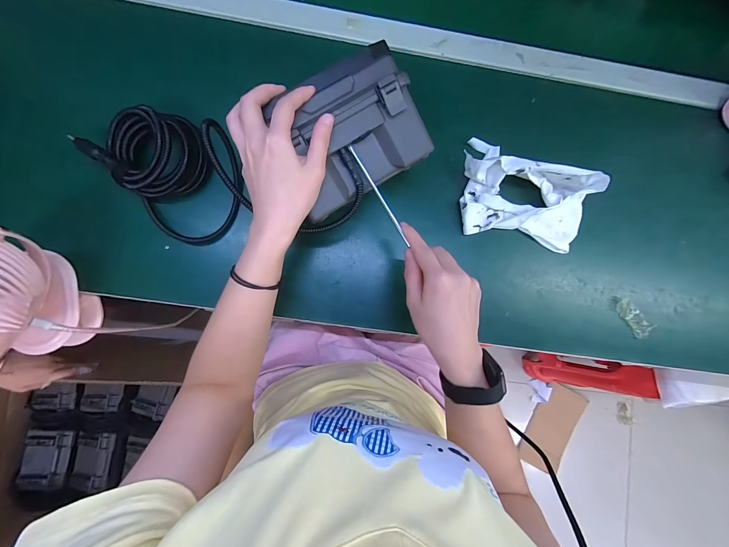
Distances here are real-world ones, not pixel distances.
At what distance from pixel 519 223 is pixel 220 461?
17.37 inches

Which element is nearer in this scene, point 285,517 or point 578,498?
point 285,517

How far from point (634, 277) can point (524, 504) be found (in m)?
0.348

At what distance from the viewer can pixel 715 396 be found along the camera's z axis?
2.062 feet

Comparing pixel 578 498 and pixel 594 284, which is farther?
pixel 578 498

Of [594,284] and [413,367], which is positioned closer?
[594,284]

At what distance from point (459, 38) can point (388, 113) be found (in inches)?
9.36

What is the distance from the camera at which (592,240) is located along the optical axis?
43.8cm

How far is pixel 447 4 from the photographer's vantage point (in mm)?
890

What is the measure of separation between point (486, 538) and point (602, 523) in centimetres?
142.6

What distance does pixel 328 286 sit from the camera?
0.418 metres

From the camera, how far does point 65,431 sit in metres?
0.834

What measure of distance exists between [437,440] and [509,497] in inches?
5.52

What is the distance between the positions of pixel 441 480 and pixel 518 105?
49.0 centimetres

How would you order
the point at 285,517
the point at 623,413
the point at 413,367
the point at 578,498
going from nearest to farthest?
the point at 285,517 < the point at 413,367 < the point at 623,413 < the point at 578,498

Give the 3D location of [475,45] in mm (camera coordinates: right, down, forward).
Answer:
(162, -334, 448)

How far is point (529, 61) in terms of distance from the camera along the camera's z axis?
1.488 feet

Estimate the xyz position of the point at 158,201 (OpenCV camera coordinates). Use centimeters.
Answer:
(-26.9, -9.4, 39.9)

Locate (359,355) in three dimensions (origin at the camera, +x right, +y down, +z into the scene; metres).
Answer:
(-0.009, 0.139, 0.521)

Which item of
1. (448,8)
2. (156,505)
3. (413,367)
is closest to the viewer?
(156,505)

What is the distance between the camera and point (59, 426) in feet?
2.730

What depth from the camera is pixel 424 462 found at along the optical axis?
0.239 m

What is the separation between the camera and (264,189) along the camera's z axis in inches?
11.53
